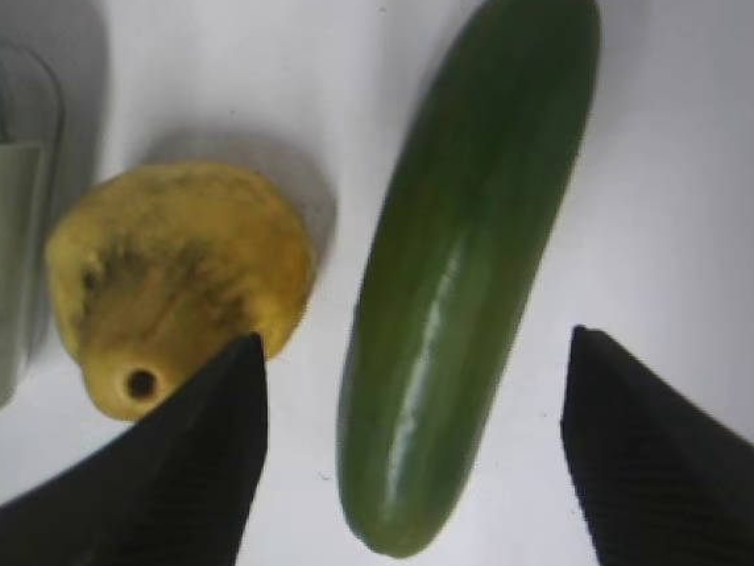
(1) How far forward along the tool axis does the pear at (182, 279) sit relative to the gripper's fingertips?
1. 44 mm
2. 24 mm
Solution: 1. 44 mm
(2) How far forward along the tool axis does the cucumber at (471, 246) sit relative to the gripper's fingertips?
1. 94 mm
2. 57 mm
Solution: 2. 57 mm
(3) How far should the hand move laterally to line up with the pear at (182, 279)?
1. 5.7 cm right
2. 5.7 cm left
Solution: 2. 5.7 cm left
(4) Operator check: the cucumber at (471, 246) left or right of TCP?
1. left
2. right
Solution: 2. right
